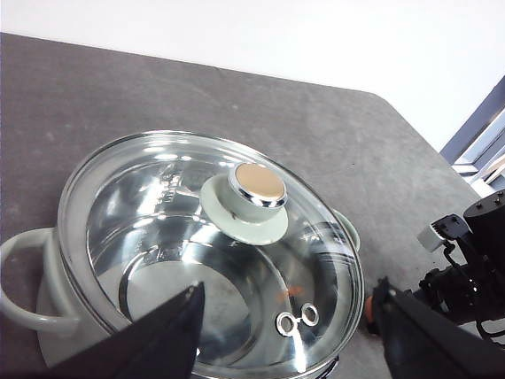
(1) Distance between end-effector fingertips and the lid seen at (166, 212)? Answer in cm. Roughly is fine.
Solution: 27
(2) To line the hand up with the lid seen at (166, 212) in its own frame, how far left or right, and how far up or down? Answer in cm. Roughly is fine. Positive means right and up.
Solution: -12, -6
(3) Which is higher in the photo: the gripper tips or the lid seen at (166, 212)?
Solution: the lid seen at (166, 212)
